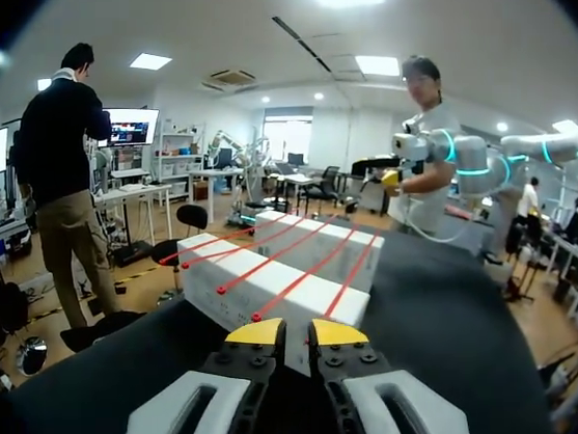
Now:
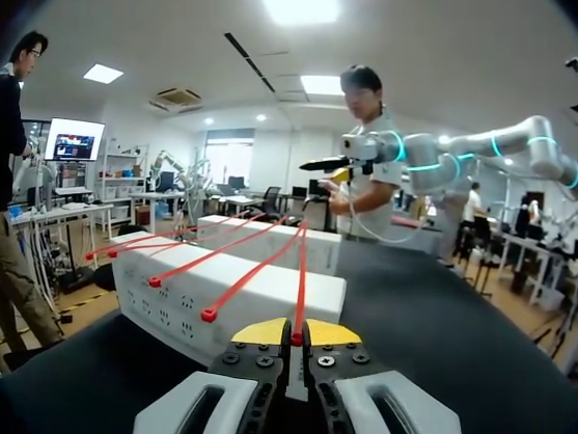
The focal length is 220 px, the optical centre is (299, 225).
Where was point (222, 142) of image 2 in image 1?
[280, 120]
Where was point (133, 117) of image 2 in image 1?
[187, 98]
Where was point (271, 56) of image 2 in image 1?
[323, 37]
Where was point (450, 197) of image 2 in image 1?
[506, 191]
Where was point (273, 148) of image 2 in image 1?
[332, 127]
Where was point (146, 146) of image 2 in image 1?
[203, 125]
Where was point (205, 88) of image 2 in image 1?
[259, 69]
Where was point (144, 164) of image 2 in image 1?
[202, 142]
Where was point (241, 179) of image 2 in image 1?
[300, 156]
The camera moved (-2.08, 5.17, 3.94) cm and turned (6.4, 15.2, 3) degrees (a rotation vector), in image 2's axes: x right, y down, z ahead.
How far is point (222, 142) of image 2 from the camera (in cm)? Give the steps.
In image 1: (280, 120)
Lens distortion: too large to triangulate
Depth by eye ≈ 538.3 cm
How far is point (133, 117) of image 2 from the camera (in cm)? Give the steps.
In image 1: (187, 98)
Lens distortion: too large to triangulate
Depth by eye ≈ 330.6 cm
